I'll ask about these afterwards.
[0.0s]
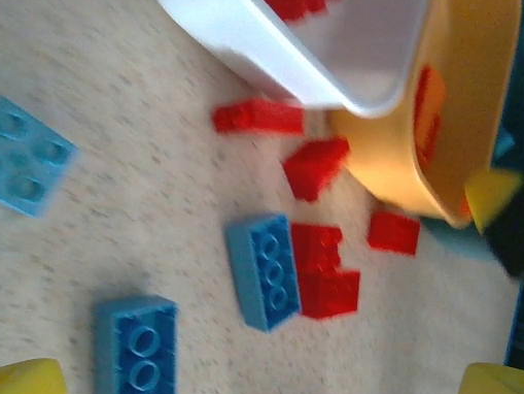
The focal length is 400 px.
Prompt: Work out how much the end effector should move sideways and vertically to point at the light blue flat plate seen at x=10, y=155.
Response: About 87mm left and 35mm up.

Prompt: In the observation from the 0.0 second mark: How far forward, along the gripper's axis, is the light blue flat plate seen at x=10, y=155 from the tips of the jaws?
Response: Close to 65mm.

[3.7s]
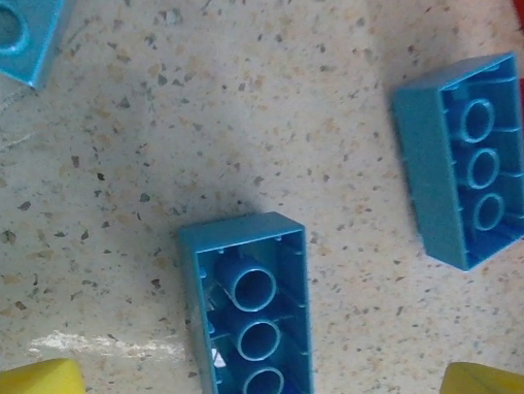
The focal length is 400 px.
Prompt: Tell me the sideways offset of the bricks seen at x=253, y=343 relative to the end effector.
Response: It's 2mm left.

